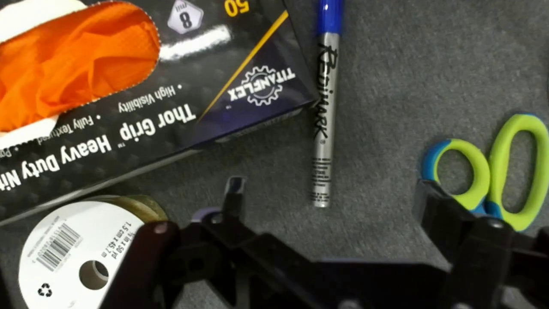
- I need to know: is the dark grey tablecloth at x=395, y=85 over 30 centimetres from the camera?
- Nope
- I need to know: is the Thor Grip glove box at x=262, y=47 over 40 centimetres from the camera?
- Nope
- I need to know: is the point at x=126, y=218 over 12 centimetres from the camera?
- Yep
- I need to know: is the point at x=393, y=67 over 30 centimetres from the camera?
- Nope
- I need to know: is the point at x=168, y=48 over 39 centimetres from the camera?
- Nope
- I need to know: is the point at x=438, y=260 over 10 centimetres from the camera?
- Yep
